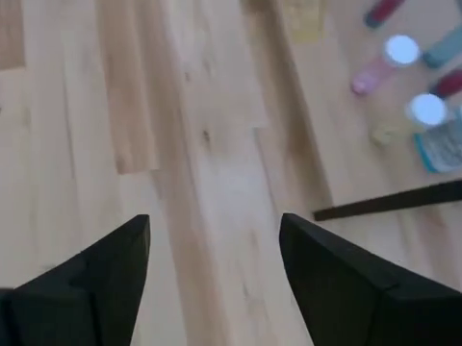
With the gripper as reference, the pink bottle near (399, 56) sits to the right.
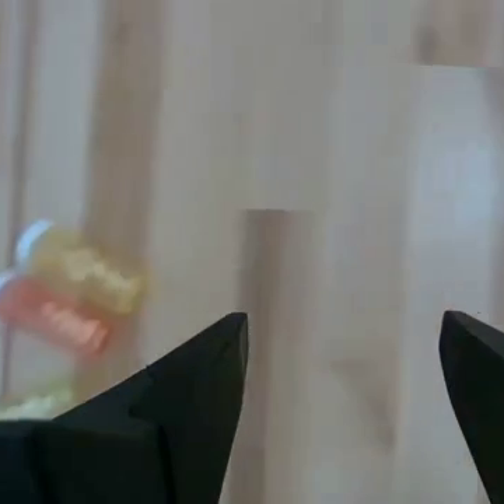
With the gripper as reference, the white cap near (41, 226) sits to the left.
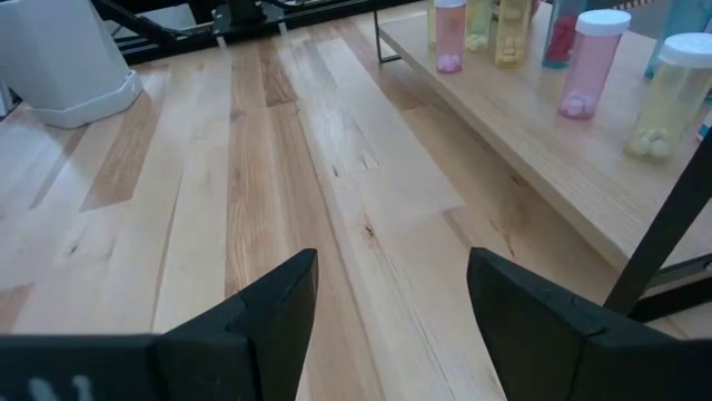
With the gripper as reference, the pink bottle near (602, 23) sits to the right.
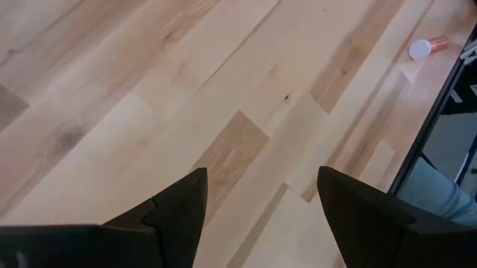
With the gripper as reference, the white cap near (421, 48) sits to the right.
